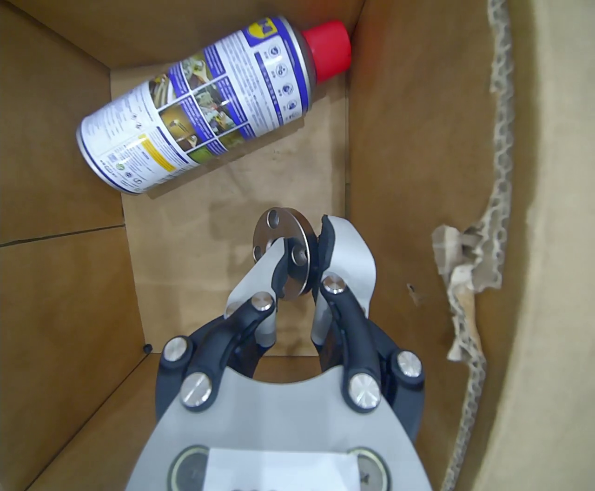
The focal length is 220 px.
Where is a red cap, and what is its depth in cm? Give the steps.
Position in the image: (328, 47)
Edges: (322, 24), (337, 74)
Span in pixels = √((337 - 322)² + (74 - 24)²) = 52 px
True span ≈ 3.3 cm
Distance = focal length · true span / span in pixels = 220 · 3.3 / 52 = 14.0 cm
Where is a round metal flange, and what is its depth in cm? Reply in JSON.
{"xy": [283, 232], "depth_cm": 13.1}
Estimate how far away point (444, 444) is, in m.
0.078
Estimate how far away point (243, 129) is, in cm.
15.4
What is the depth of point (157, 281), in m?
0.229
